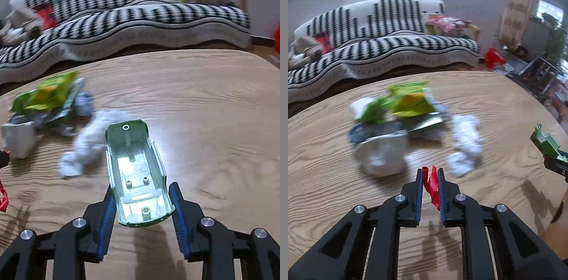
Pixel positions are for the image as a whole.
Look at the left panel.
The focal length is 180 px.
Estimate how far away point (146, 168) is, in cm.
11.9
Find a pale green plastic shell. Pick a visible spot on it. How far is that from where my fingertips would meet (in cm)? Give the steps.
Where the fingertips would meet: pixel (145, 195), depth ≈ 12.9 cm
Pale green plastic shell: pixel (135, 175), depth ≈ 11.7 cm
Forward = object depth - fingertip depth = 11.7 - 12.9 = -1.2 cm
Right of the fingertips ≈ -0.6 cm
Down from the fingertips ≈ -1.7 cm
Distance = √(forward² + right² + down²) = √((-1.2)² + (-0.6)² + (-1.7)²) = 2.2 cm
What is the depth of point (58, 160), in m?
0.248
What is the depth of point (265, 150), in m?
0.212
